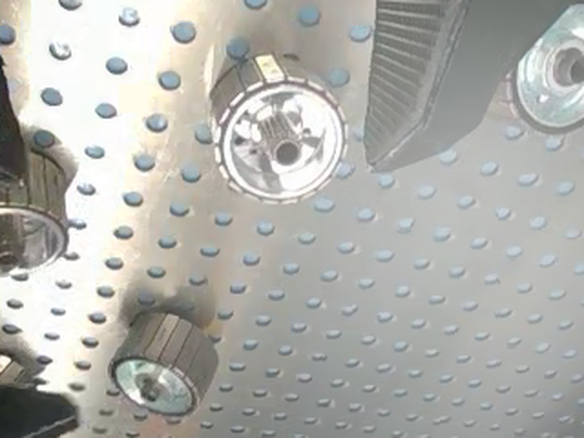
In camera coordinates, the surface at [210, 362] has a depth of 27 centimeters.
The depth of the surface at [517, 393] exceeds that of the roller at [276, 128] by 12 centimeters.
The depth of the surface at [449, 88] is 8 centimeters.
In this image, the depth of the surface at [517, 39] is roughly 7 centimeters.
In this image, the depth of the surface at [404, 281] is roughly 28 centimeters.
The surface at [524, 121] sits 21 centimeters from the camera.
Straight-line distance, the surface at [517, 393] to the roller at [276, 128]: 19 centimeters.
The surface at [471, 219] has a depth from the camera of 26 centimeters.
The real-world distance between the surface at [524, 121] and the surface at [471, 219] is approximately 6 centimeters.
